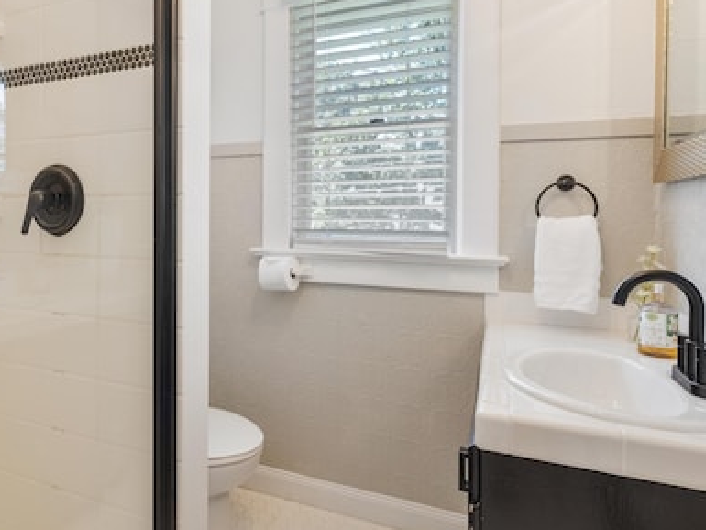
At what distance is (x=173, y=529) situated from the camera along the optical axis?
1.15 m

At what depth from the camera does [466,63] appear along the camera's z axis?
1775 millimetres

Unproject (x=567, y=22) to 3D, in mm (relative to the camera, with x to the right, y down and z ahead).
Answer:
(663, -773, 1695)

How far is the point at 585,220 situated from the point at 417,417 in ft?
2.85

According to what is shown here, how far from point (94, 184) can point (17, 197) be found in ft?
0.80

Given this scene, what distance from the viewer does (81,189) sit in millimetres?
1137

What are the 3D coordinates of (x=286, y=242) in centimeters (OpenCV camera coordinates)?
(-27, -9, 203)

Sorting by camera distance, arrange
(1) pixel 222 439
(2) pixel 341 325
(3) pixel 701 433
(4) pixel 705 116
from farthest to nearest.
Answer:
1. (2) pixel 341 325
2. (1) pixel 222 439
3. (4) pixel 705 116
4. (3) pixel 701 433

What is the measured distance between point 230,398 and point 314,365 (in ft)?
1.44

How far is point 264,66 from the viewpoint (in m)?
1.96

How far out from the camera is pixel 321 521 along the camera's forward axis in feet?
6.60

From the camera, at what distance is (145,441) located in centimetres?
116

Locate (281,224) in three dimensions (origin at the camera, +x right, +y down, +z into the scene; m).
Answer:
(-0.30, -0.17, 2.03)

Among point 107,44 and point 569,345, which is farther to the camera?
point 569,345

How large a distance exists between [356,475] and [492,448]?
3.94ft

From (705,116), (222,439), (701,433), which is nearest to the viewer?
(701,433)

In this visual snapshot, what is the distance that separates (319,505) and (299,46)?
1.78 meters

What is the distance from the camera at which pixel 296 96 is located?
1964mm

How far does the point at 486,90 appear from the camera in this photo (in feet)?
5.80

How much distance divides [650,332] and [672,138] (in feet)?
1.76

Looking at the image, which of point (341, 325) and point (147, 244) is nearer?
point (147, 244)

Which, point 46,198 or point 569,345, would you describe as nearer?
point 46,198

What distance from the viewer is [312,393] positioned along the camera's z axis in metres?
2.07
